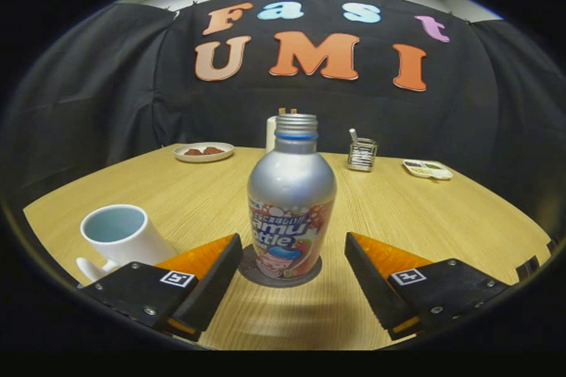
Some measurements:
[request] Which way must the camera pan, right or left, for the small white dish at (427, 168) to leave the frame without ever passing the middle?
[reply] left
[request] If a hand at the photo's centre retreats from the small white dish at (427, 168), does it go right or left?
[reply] left
